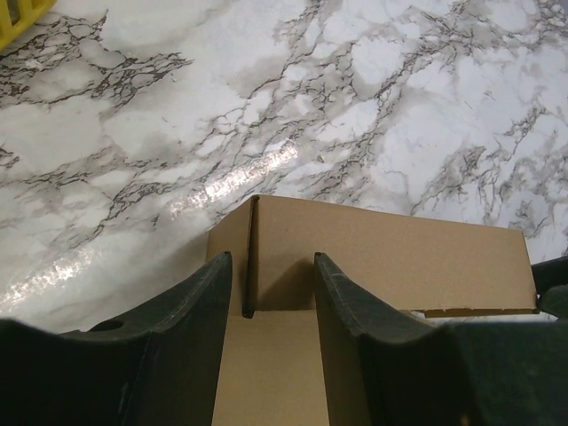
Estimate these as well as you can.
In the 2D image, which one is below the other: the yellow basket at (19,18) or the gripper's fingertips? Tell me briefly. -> The gripper's fingertips appear below the yellow basket at (19,18) in the 2D image.
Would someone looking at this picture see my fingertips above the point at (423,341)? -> Yes.
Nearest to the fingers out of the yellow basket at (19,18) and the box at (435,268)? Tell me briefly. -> The box is nearer.
